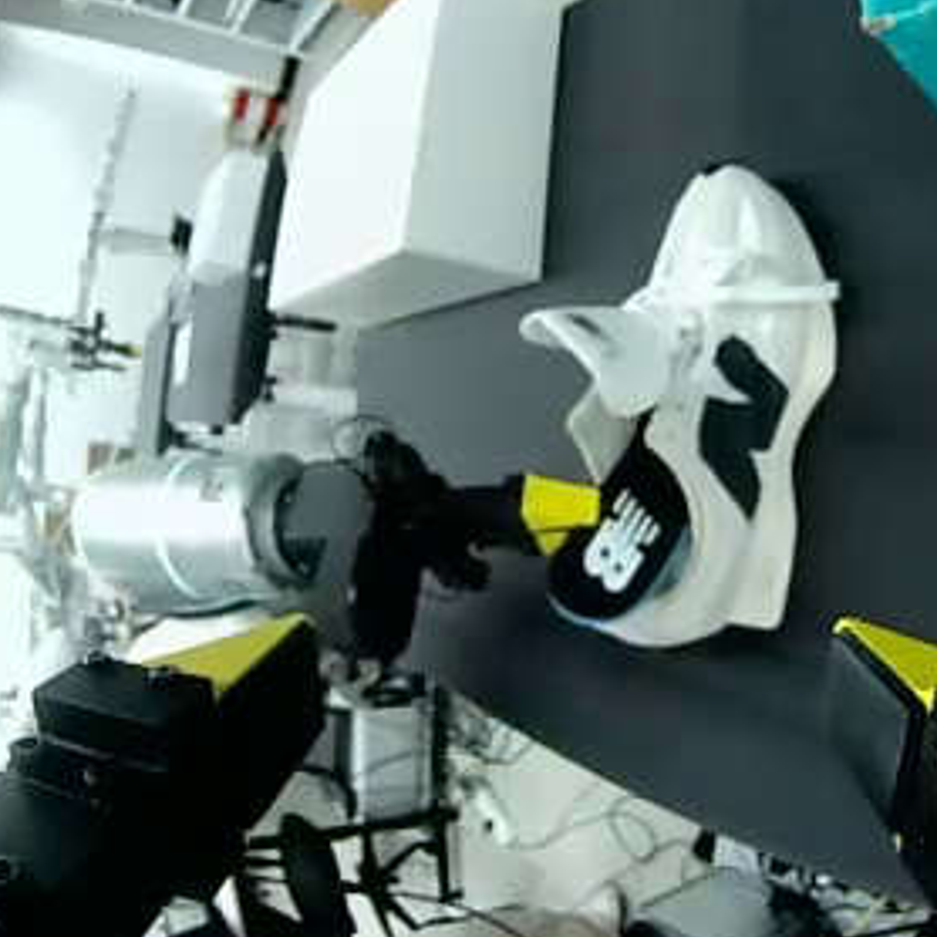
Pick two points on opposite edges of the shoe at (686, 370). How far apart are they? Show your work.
Physical size ~ 24.7 cm
Endpoints: (670, 219), (714, 628)
Size in pixels = sqrt((714 - 670)**2 + (628 - 219)**2) = 411 px
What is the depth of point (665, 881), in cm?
130.3
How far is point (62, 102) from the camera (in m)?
3.523
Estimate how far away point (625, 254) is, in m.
0.552
